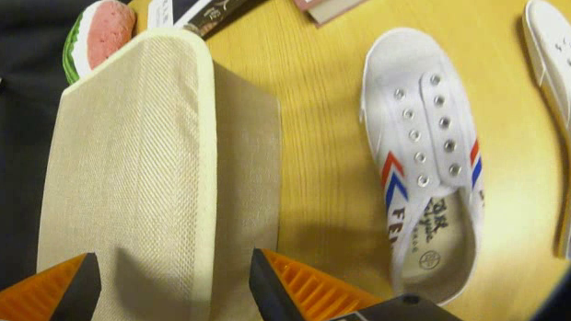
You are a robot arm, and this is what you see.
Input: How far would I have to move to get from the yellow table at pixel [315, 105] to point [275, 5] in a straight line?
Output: ~18.3 cm
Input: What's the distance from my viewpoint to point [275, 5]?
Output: ~36.8 cm
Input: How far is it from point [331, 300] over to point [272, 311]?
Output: ~2.4 cm
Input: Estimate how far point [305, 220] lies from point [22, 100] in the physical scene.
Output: ~114.9 cm
